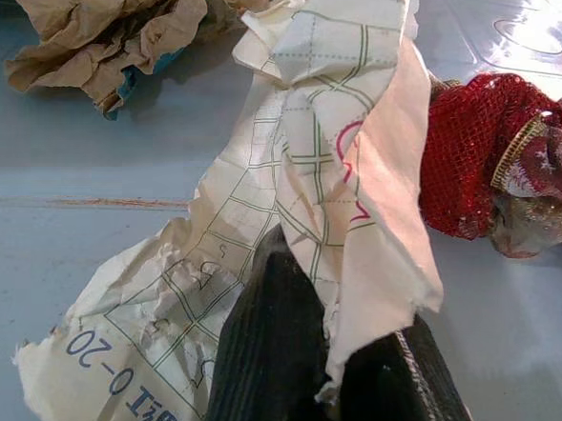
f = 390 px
### Need depth of the surface at (306, 270) from the camera. Roughly is fine. Reply in plain English.
The camera sees the surface at (306, 270) at a depth of 7 cm.

### how far away is the printed paper seen at (288, 230) from the camera in this shot
Roughly is fine. Reply in plain English.
The printed paper seen at (288, 230) has a depth from the camera of 7 cm.

### distance from camera to the surface at (282, 223)? Roughly is fine. Reply in plain English.
Judging by eye, the surface at (282, 223) is 7 cm from the camera.

### Judge whether the surface at (302, 274) lies more than 20 cm away from the camera. Return a boolean.
false

### What's the z-distance of the surface at (321, 310) from the camera? Roughly is fine. Reply in plain English.
The surface at (321, 310) appears at a camera distance of 6 cm.

### What distance is the surface at (309, 249) from the camera at? Roughly is fine. Reply in plain English.
From the lens, the surface at (309, 249) is about 7 cm away.

### Camera distance of the surface at (356, 7)? Roughly is fine. Reply in plain English.
From where the picture was taken, the surface at (356, 7) is about 7 cm away.

### How far does the camera sit from the surface at (296, 284)? Roughly is fine. Reply in plain English.
In this image, the depth of the surface at (296, 284) is roughly 7 cm.

